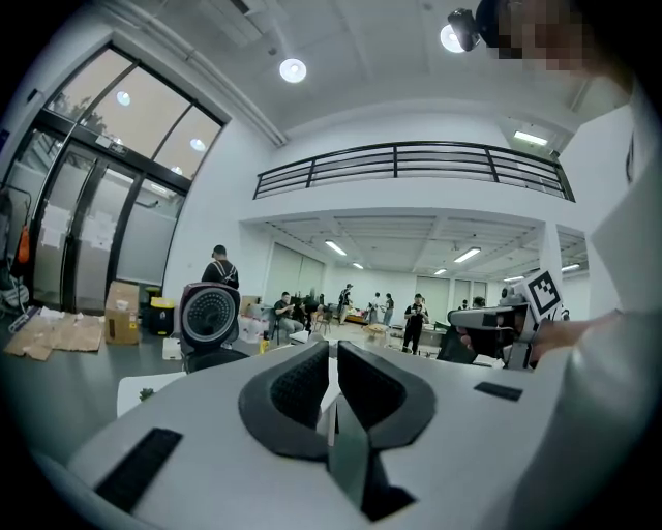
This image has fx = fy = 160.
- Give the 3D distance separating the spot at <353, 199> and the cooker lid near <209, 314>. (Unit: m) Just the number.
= 2.04
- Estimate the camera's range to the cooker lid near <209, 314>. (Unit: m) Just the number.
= 0.52
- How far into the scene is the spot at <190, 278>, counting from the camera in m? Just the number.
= 2.31
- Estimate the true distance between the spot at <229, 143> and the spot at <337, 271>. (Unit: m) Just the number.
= 4.87
